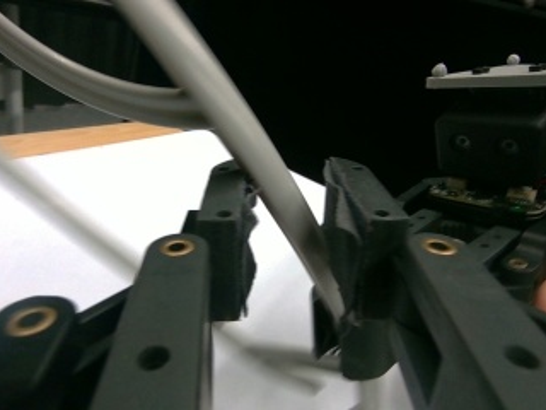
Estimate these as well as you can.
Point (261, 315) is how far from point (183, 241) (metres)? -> 0.214 m
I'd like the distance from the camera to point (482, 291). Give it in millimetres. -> 65 mm
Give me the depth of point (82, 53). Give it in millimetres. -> 1984 mm
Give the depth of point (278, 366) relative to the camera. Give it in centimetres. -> 24.0 cm
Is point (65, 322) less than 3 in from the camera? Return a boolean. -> true
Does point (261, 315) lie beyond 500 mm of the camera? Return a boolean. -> false
